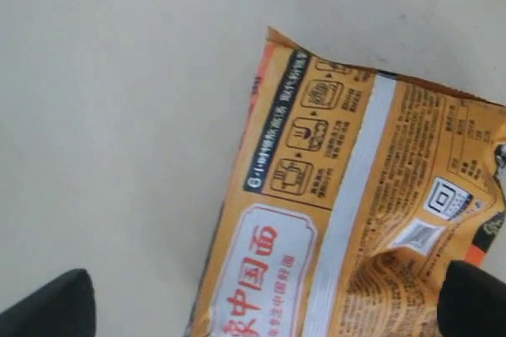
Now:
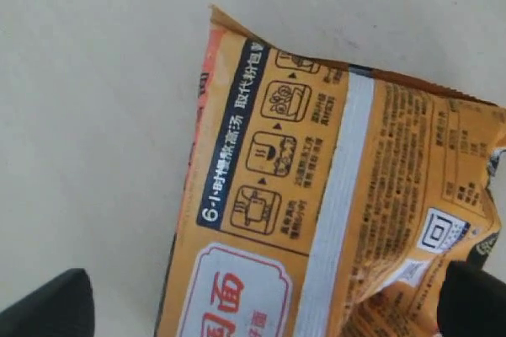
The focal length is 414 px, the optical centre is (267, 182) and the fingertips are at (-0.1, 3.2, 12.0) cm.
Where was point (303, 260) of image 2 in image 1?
[326, 213]
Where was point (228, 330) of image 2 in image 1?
[262, 270]
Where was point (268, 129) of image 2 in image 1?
[306, 115]
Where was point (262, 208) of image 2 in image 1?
[296, 175]
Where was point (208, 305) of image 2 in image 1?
[247, 251]
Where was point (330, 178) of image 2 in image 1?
[353, 151]
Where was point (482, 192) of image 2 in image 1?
[485, 171]
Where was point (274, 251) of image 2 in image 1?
[304, 207]
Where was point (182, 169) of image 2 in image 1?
[230, 157]
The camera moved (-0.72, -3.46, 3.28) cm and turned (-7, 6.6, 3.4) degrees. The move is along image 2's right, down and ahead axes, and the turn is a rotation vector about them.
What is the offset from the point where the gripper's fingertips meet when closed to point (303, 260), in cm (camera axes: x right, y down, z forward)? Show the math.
In image 1: (326, 213)
Lens distortion: small
Corrected for the turn = (326, 213) rotated by (7, -6.6, -3.4) degrees = (278, 160)
Parallax in y = 160 - 260 = -100 px
Pixels from centre = 160 - 182 = -22 px
Depth = (focal length * move down - pixels from centre * move ahead) / parallax = (414 * (-3.46) - (-22) * 3.28) / (-100) = (-1432.44 - (-72.16)) / (-100) = -1360.28 / (-100) = 13.6 cm
Right of the camera = (x - centre x) * depth / focal length = (303 - 267) * 13.6 / 414 = 1.2 cm
Down from the camera = (y - centre y) * depth / focal length = (260 - 182) * 13.6 / 414 = 2.6 cm
Offset = (right, down, depth) - fingertips = (1.2, 2.6, 13.6) - (-0.1, 3.2, 12.0) = (1.3, -0.6, 1.6) cm
Between the fingers? no
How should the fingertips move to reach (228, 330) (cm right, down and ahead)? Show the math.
In image 1: (262, 270)
Lens distortion: small
Corrected for the turn = (262, 270) rotated by (7, -6.6, -3.4) degrees = (218, 220)
Parallax in y = 220 - 330 = -110 px
Pixels from centre = 220 - 182 = 38 px
Depth = (focal length * move down - pixels from centre * move ahead) / parallax = (414 * (-3.46) - 38 * 3.28) / (-110) = (-1432.44 - 124.64) / (-110) = -1557.08 / (-110) = 14.2 cm
Right of the camera = (x - centre x) * depth / focal length = (228 - 267) * 14.2 / 414 = -1.3 cm
Down from the camera = (y - centre y) * depth / focal length = (330 - 182) * 14.2 / 414 = 5.1 cm
Offset = (right, down, depth) - fingertips = (-1.3, 5.1, 14.2) - (-0.1, 3.2, 12.0) = (-1.2, 1.9, 2.2) cm
Between the fingers? no
